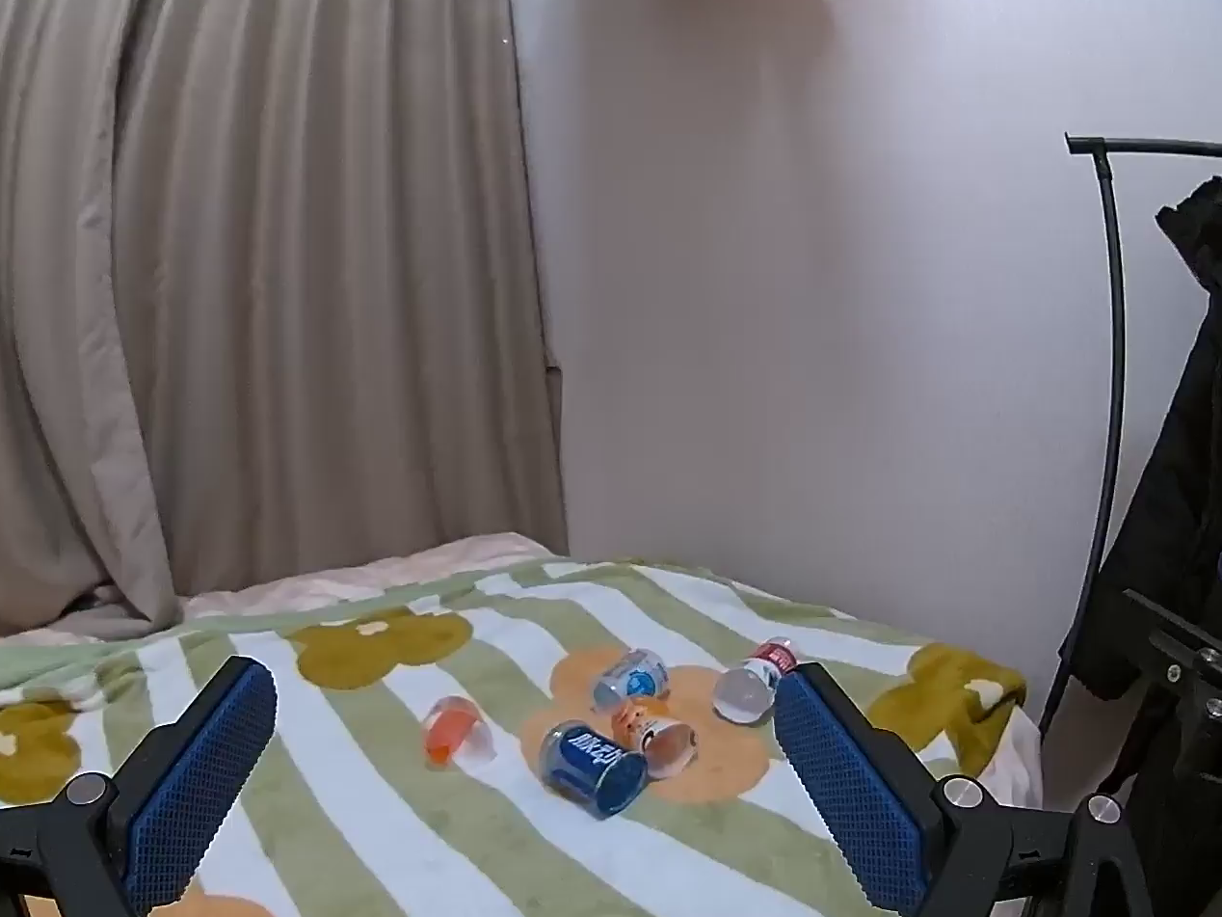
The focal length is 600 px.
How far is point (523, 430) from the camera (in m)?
1.40
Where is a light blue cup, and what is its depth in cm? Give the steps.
Location: (632, 675)
Edges: (590, 692), (665, 667)
Apparent span = √((665 − 590)² + (692 − 667)²) = 79 px
Physical span ≈ 8.4 cm
Depth = focal length × physical span ÷ apparent span = 600 × 8.4 ÷ 79 = 63.8 cm
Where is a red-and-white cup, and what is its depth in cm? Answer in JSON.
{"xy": [756, 682], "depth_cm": 54.6}
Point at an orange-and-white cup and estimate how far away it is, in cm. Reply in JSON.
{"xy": [659, 733], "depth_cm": 50.5}
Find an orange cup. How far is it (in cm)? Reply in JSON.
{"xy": [454, 730], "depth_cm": 58.0}
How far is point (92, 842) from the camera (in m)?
0.05
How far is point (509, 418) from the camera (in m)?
1.40
